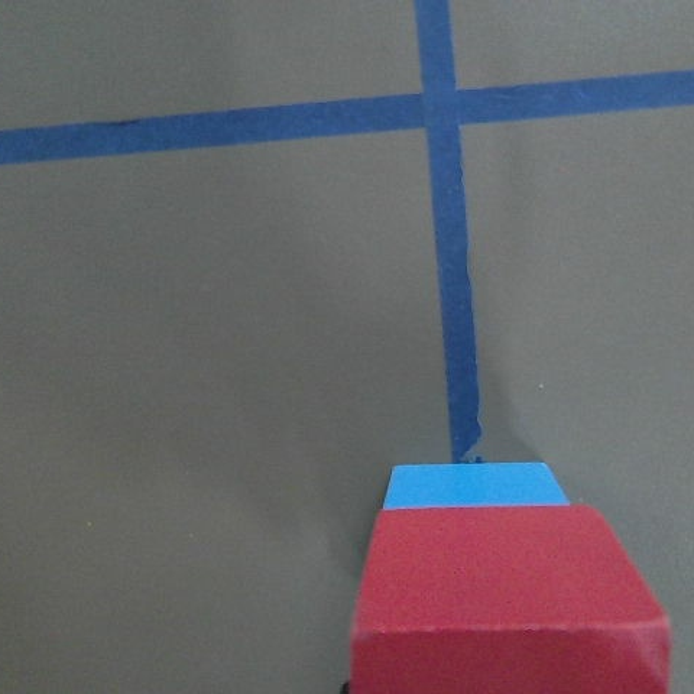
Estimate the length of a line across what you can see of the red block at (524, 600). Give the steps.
Physical size ≈ 5.1 cm
Endpoints: (359, 600), (655, 600)
Apparent size = 655 − 359 = 296 px
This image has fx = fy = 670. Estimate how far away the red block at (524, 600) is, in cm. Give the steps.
Distance from the camera = focal length × physical size ÷ apparent size = 670 × 5.1 ÷ 296 = 11.5 cm
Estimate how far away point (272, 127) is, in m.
0.20
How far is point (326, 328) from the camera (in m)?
0.20
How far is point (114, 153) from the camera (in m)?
0.20
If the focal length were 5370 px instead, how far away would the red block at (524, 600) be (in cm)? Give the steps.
Distance from the camera = focal length × physical size ÷ apparent size = 5370 × 5.1 ÷ 296 = 92.5 cm
